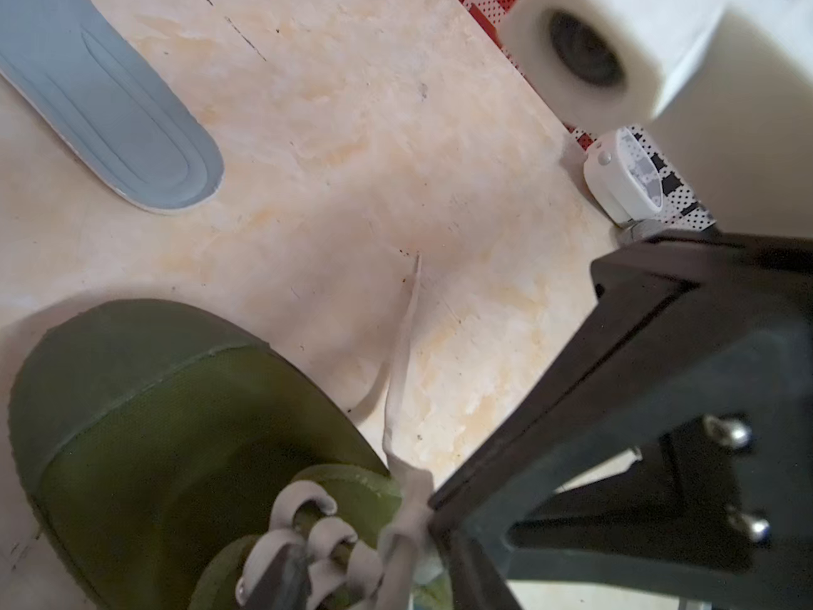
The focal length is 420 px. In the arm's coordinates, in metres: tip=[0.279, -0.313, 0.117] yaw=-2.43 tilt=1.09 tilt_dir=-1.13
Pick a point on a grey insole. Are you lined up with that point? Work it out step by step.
Grey insole: pixel (14, 3)
Going straight down, the gripper lands at: (336, 570)
Offset right in the picture ~ -0.172 m
Offset up in the picture ~ 0.246 m
Picture right, in the arm's axes = (cos(yaw), sin(yaw)) = (cos(-2.43), sin(-2.43)) = (-0.757, -0.653)
Picture up, in the arm's axes = (-sin(yaw), cos(yaw)) = (0.653, -0.757)
Move = offset right * picture right + offset up * picture up = -0.172 * (-0.757, -0.653) + 0.246 * (0.653, -0.757) = (0.291, -0.074) m
Goal = tip + move = (0.279, -0.313) + (0.291, -0.074) = (0.570, -0.387) m
Distance to move = sqrt(0.291**2 + (-0.074)**2) = 0.300 m
Lined up (within 0.02 m)? 0.300 >= 0.02, so no
